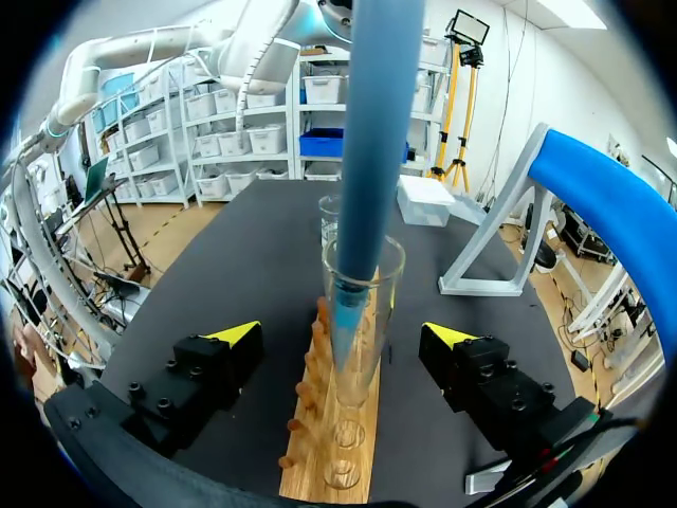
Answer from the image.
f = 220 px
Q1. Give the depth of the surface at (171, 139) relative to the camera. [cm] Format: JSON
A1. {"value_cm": 157.9}

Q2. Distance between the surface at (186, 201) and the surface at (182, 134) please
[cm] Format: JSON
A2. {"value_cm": 87.4}

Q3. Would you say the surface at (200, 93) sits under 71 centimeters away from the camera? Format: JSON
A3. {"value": false}

